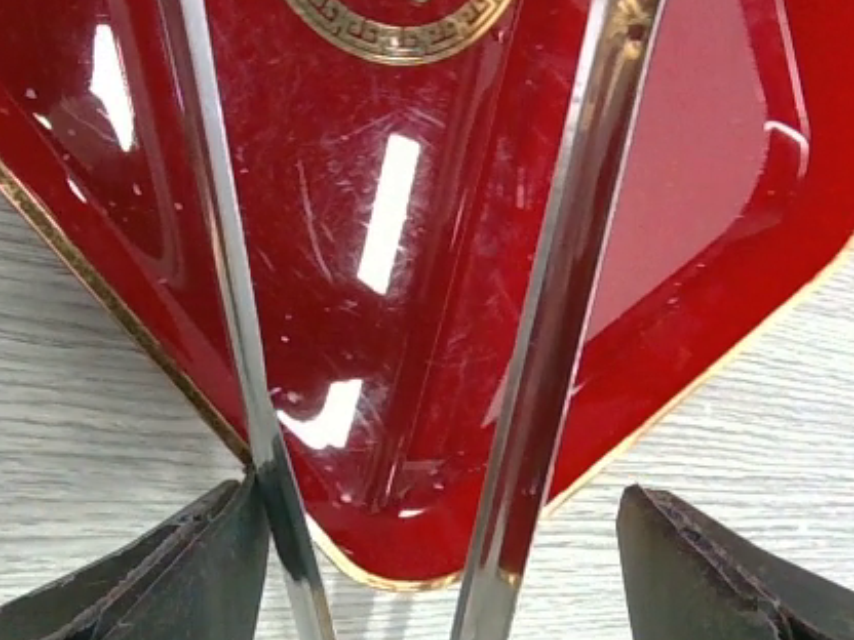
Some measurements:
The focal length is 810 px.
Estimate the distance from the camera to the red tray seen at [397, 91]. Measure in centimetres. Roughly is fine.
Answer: 15 centimetres
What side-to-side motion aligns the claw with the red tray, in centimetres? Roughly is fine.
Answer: left: 1 centimetre
